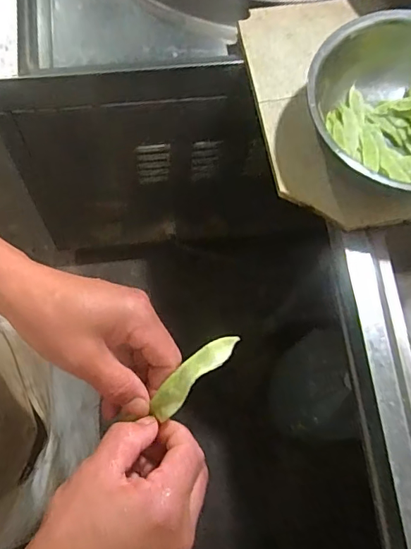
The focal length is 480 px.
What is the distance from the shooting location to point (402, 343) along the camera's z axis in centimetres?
69.0

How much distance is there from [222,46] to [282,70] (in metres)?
0.12

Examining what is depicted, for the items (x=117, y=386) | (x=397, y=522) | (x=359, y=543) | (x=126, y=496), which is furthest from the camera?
(x=359, y=543)

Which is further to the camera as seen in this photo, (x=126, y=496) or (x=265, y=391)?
(x=265, y=391)

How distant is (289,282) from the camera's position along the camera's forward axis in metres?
1.33

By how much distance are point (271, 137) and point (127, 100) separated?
9.94 inches

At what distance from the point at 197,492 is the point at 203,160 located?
83.2 centimetres

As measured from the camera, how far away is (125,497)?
26.1cm

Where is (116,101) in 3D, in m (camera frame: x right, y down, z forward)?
(-0.152, -0.282, 0.818)

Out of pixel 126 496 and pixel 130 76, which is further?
pixel 130 76

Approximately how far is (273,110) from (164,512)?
2.123 ft

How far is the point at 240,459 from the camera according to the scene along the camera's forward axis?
50.38 inches

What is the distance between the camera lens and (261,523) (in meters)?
1.23

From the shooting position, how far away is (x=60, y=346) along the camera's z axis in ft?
0.95

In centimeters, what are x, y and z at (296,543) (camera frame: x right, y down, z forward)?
(23.5, 70.8, 120.1)

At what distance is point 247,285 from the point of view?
1364 millimetres

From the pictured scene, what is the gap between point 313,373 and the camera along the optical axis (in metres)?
1.07

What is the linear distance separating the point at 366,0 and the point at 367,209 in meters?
0.34

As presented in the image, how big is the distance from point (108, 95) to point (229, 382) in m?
0.81

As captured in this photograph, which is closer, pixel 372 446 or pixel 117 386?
pixel 117 386

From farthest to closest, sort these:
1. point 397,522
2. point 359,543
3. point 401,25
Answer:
point 359,543, point 401,25, point 397,522

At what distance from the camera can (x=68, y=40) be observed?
0.85m

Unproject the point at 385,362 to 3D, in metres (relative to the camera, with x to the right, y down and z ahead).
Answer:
(0.238, 0.122, 0.651)
